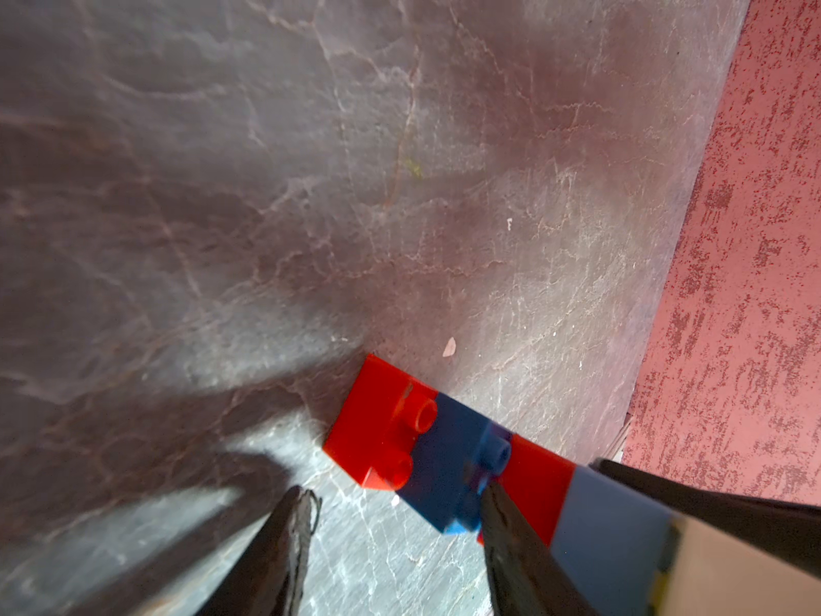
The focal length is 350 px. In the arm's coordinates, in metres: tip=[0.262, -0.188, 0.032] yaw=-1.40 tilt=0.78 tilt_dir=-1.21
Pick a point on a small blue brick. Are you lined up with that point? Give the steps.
Small blue brick: at (460, 454)
Spot straight below the gripper: (385, 495)
Offset right in the picture ≈ 0.018 m
Offset up in the picture ≈ 0.010 m
Picture right, in the arm's axes = (cos(yaw), sin(yaw)) = (cos(-1.40), sin(-1.40)) = (0.170, -0.985)
Picture up, in the arm's axes = (-sin(yaw), cos(yaw)) = (0.985, 0.170)
Move = offset right × picture right + offset up × picture up = 0.018 × (0.170, -0.985) + 0.010 × (0.985, 0.170) = (0.013, -0.016) m
Goal = tip + move = (0.262, -0.188) + (0.013, -0.016) = (0.275, -0.204) m
Length of the move = √(0.013² + (-0.016)²) = 0.021 m
Lined up (within 0.02 m)? 0.021 ≥ 0.02, so no
